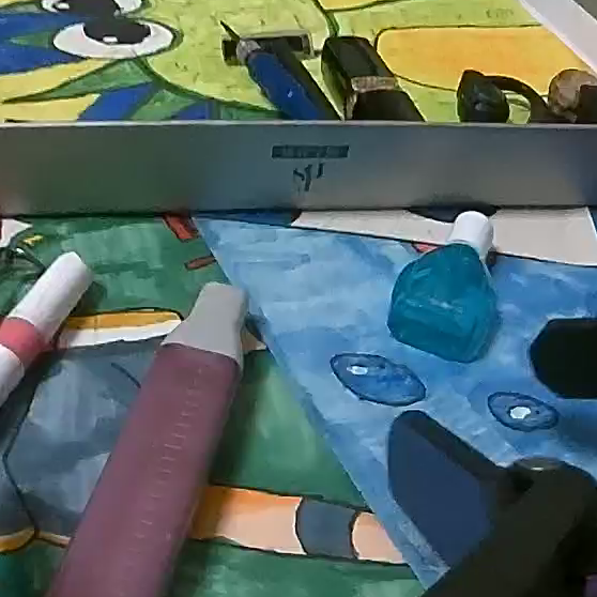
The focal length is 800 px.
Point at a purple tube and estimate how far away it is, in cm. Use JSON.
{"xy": [115, 572], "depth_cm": 14.0}
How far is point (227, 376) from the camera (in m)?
0.185
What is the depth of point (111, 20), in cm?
37.5
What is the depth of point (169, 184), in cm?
24.7
